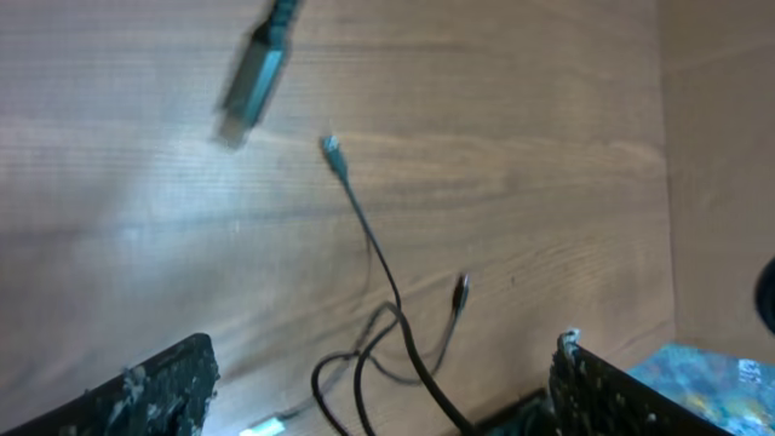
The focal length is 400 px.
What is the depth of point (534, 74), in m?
0.588
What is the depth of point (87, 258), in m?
0.283
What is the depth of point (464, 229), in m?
0.499
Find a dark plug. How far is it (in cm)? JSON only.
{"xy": [264, 55], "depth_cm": 35.7}
